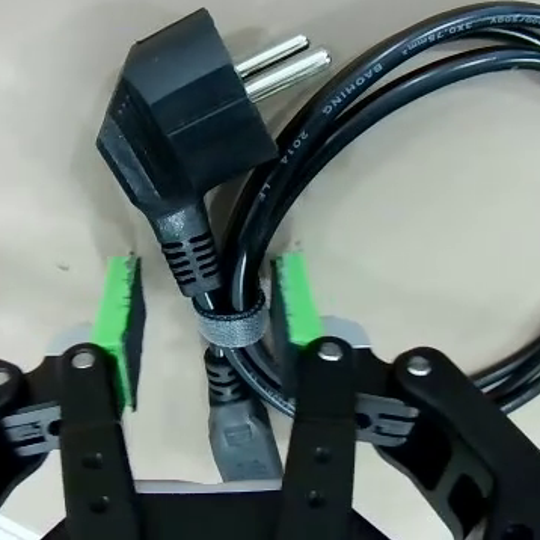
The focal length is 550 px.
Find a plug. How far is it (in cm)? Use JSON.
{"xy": [184, 130], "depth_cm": 11.3}
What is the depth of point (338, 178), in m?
0.150
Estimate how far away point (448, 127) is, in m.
0.144
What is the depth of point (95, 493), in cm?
7.5
